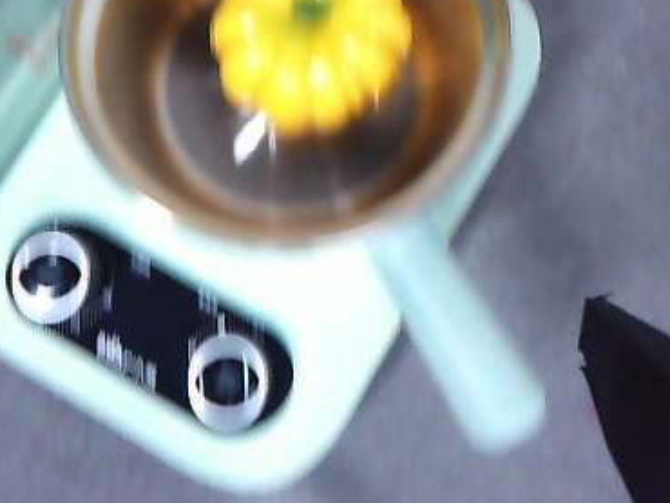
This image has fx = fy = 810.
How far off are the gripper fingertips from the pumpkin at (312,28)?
approx. 20 centimetres
